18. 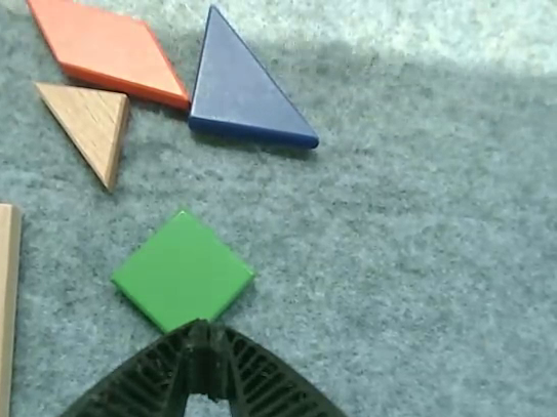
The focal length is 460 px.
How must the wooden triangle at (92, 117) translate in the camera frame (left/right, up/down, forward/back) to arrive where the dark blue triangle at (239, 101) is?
5.2 centimetres right, 0.7 centimetres up and 0.3 centimetres forward.
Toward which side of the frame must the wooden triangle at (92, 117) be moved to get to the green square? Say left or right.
Right.
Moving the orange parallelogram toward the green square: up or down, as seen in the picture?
Down.
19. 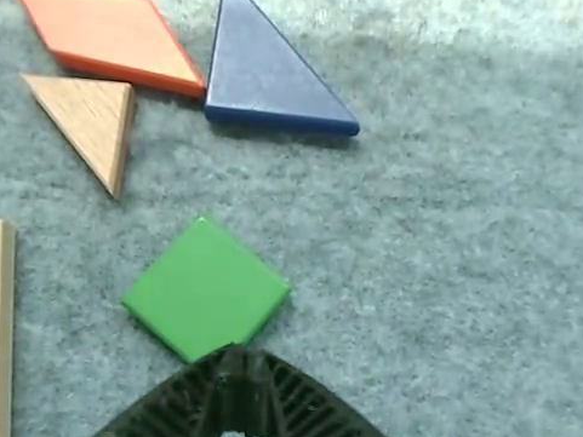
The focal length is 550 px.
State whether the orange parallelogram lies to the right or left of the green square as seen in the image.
Left.
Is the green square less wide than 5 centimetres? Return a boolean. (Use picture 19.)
True
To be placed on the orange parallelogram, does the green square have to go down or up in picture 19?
Up.
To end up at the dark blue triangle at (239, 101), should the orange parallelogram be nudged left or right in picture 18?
Right.
